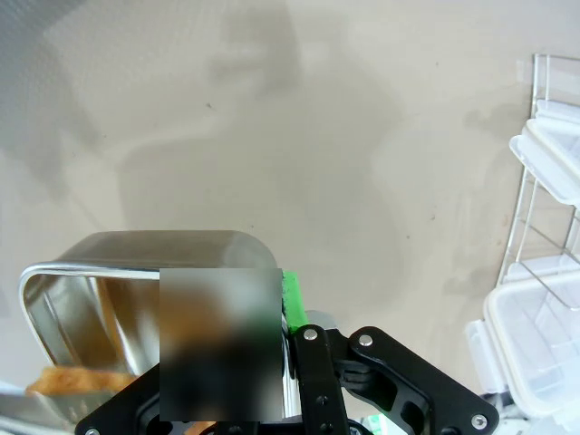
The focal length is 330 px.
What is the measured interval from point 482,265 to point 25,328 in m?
0.503

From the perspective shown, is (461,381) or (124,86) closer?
(124,86)

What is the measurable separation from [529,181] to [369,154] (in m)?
0.156

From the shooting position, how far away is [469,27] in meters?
0.191

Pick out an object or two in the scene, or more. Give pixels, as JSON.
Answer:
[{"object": "container", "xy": [101, 273]}, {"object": "croissant", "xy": [68, 381]}]

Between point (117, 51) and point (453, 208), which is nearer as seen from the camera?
point (117, 51)

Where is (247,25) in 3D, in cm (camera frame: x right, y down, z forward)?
(-3.0, -12.9, 18.7)

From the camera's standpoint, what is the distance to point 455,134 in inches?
8.68

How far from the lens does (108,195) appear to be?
0.228 meters

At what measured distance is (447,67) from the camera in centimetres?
20.2

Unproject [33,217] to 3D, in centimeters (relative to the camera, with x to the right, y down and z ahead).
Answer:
(-23.9, -0.6, 23.6)

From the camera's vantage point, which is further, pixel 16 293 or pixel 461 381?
pixel 461 381

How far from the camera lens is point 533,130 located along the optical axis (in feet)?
0.530

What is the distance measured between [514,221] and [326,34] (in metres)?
0.223

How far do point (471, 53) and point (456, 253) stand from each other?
0.164m

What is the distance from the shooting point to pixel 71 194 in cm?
23.0

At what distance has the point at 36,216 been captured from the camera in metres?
0.236

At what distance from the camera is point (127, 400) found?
76 millimetres
